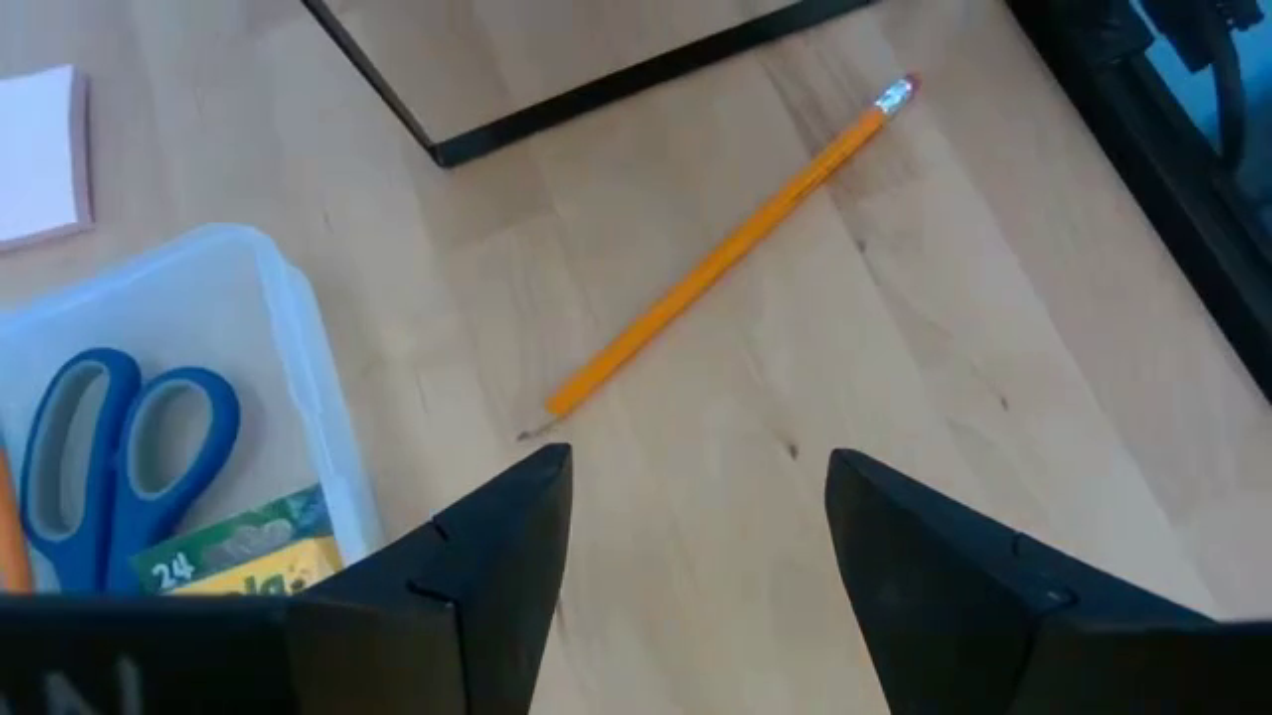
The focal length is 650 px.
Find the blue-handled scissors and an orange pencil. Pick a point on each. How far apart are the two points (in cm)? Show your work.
Blue-handled scissors: at (104, 503), depth ≈ 21.6 cm
Orange pencil: at (589, 378), depth ≈ 22.3 cm
Difference in the image plane ≈ 17.0 cm
Depth difference = 22.3 − 21.6 = 0.7 cm
Distance = √(difference in the image plane² + depth difference²) = √(17.0² + 0.7²) = 17.0 cm
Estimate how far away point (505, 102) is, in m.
0.253
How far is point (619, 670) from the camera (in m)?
0.203
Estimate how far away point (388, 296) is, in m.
0.239
